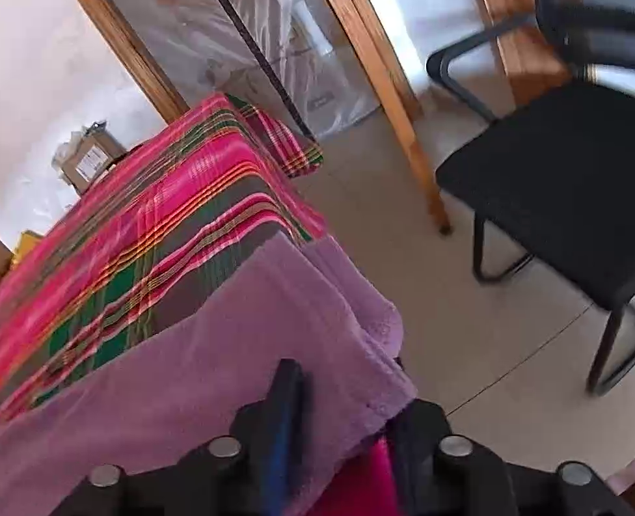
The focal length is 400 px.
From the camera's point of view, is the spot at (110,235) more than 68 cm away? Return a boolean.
False

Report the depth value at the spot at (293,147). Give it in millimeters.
Approximately 743 mm

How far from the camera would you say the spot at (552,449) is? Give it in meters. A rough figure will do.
Approximately 0.59 m

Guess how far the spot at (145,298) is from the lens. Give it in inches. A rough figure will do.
Approximately 10 in

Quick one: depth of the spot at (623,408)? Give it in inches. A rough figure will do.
Approximately 22 in

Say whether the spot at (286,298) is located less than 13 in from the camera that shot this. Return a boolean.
True

